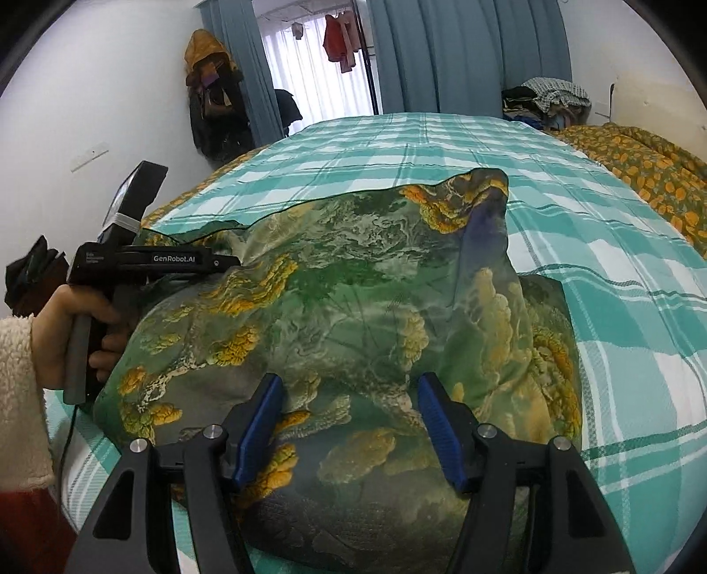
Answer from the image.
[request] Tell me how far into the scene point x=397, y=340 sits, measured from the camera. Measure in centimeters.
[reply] 12.6 cm.
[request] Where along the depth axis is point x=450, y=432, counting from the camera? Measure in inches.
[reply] 2.9 in.
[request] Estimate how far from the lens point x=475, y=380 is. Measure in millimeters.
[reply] 107 mm.
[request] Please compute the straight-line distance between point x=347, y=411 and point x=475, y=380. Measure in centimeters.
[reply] 5.7 cm.
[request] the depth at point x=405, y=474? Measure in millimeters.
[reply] 80 mm.
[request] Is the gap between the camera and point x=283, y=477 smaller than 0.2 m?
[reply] Yes.
